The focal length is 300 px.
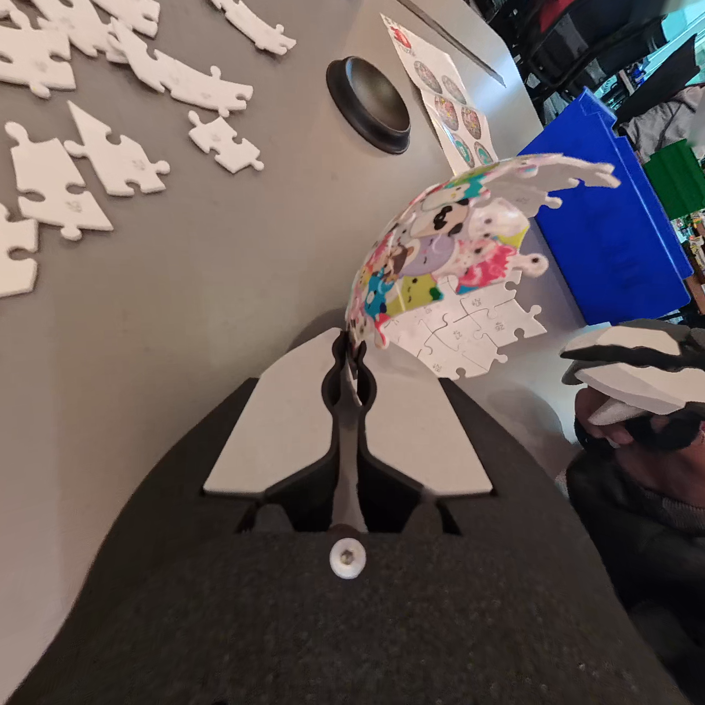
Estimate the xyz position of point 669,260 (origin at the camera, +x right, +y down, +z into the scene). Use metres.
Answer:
(0.363, -0.105, 0.338)

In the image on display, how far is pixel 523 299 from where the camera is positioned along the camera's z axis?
1.096 ft

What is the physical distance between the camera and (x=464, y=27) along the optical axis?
51.0cm

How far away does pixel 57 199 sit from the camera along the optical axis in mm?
115

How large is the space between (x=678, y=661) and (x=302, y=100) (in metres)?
0.48

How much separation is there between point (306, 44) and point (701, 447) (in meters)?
0.43

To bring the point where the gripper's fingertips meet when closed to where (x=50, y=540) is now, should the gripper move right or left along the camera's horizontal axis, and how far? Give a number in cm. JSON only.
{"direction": "left", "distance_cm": 9.2}

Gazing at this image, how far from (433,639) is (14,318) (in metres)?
0.15

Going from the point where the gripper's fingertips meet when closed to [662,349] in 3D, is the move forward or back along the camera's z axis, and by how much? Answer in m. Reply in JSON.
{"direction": "forward", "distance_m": 0.062}

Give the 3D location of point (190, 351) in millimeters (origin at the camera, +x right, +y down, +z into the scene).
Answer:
(-71, -1, 129)

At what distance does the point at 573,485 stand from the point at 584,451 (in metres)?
0.04

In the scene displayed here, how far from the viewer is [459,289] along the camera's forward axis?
0.08 m

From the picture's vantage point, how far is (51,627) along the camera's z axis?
3.42 inches

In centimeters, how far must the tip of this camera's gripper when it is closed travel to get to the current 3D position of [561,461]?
26.4

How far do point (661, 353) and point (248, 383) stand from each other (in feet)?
0.88

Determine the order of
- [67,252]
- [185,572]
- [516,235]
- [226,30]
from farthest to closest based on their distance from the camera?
1. [226,30]
2. [67,252]
3. [516,235]
4. [185,572]

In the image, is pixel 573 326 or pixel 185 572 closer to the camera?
pixel 185 572

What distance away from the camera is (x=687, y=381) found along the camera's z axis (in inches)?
7.22

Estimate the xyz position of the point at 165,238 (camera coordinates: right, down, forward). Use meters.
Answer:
(-0.086, -0.053, 0.136)

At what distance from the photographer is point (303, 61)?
0.23 metres

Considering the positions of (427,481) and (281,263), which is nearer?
(427,481)

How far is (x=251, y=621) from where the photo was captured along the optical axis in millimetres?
42

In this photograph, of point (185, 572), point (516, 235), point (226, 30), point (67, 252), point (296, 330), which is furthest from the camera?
point (226, 30)

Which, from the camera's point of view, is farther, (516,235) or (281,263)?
(281,263)

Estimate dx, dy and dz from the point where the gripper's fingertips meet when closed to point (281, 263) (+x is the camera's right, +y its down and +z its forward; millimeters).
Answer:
(-39, -41, 25)

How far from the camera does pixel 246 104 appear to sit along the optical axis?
0.609 feet

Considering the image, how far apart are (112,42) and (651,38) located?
13.506 ft
